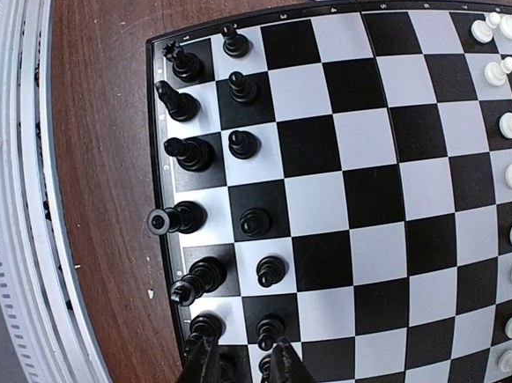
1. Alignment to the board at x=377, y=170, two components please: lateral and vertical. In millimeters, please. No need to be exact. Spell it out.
Right seventy-two millimetres, up thirty-seven millimetres
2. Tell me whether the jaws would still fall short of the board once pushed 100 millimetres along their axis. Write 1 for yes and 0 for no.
0
